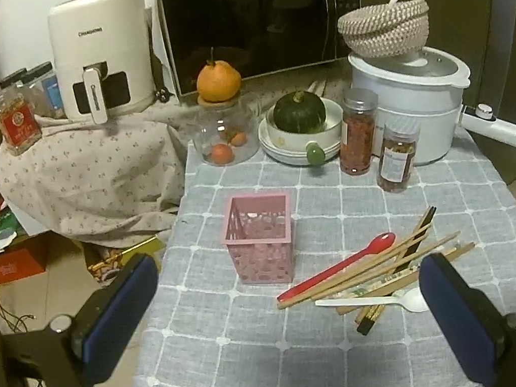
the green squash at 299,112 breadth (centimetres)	9.5
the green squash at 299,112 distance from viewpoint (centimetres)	54.7
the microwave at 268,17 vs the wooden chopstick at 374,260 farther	microwave
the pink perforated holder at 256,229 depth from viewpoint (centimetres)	40.6
